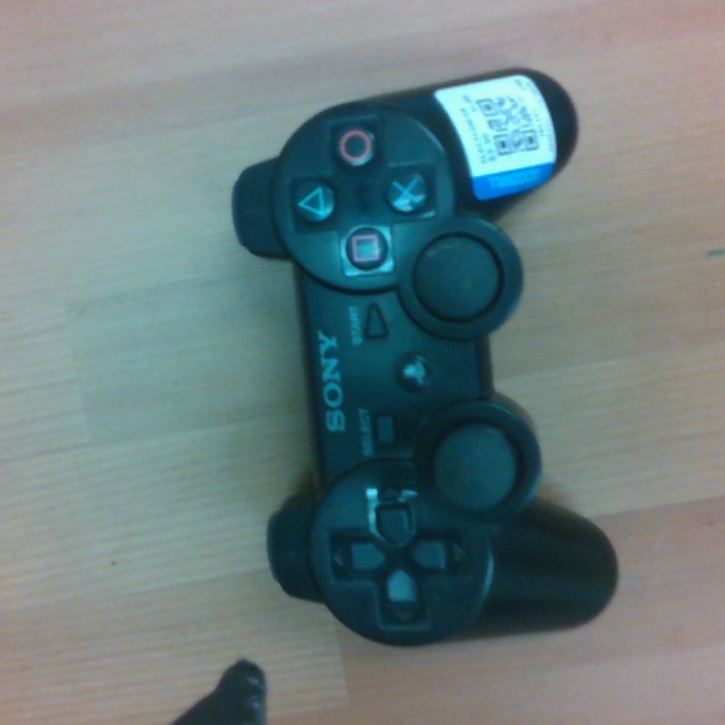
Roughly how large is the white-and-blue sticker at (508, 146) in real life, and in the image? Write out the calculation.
True span ≈ 3.1 cm
Edges: (482, 80), (526, 189)
Span in pixels = sqrt((526 - 482)^2 + (189 - 80)^2) = 118 px
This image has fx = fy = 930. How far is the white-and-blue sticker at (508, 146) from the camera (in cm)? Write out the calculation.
Depth = focal length * true span / span in pixels = 930 * 3.1 / 118 = 24.4 cm
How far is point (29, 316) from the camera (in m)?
0.272
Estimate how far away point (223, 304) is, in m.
0.272
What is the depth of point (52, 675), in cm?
27.5
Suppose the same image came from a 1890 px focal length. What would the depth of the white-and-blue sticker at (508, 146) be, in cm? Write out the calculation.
Depth = focal length * true span / span in pixels = 1890 * 3.1 / 118 = 49.7 cm
